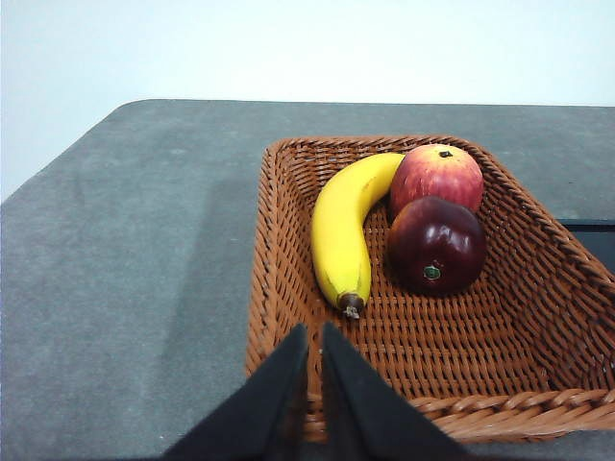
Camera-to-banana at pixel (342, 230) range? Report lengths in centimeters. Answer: 30.6 centimeters
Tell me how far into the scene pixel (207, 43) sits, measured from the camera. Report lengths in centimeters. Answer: 67.5 centimeters
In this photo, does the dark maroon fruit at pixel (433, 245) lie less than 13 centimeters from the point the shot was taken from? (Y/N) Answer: N
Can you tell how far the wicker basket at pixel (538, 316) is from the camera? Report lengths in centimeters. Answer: 27.1 centimeters
